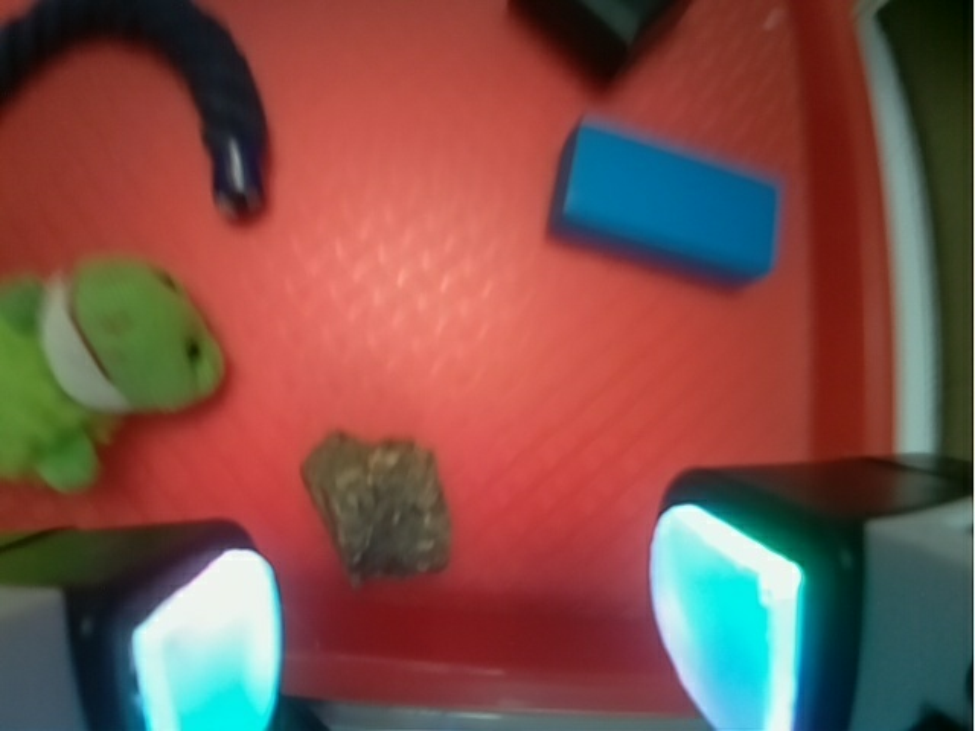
Side to side, the width of the blue block at (637, 197) is about 28 millimeters.
